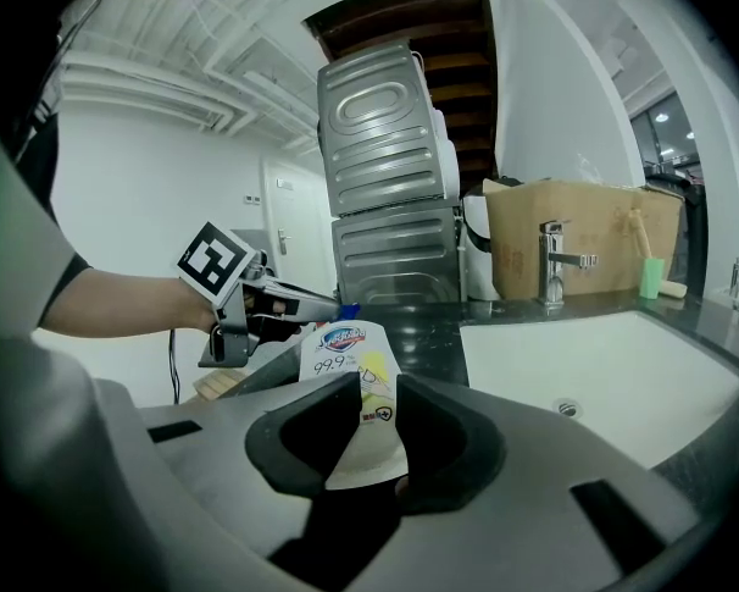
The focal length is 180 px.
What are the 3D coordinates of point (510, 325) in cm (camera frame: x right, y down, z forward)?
(25.1, 5.5, 27.9)

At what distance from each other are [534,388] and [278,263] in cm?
244.4

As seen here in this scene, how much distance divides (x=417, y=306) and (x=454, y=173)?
52.9cm

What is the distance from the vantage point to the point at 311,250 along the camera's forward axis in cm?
268.6

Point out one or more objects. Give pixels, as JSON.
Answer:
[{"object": "bottle", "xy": [351, 366]}]

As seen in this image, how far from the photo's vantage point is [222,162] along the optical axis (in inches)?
53.31

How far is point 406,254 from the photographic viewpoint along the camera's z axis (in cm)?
67.7

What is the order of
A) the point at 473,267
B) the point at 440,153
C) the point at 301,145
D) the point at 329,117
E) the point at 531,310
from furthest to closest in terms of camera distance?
the point at 301,145 → the point at 473,267 → the point at 329,117 → the point at 440,153 → the point at 531,310

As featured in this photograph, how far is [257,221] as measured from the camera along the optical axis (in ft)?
6.120

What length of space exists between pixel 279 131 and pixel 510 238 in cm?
284.8

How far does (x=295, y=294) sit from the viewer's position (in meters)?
0.204

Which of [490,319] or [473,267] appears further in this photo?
[473,267]

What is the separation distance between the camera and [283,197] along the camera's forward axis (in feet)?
7.085

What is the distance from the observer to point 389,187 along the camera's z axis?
62.1cm

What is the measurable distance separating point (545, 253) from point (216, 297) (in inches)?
20.81

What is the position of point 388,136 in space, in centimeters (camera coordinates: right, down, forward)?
(6.8, -60.5, 55.8)

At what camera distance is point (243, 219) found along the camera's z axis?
1.687m

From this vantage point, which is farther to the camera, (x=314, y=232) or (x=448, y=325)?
(x=314, y=232)
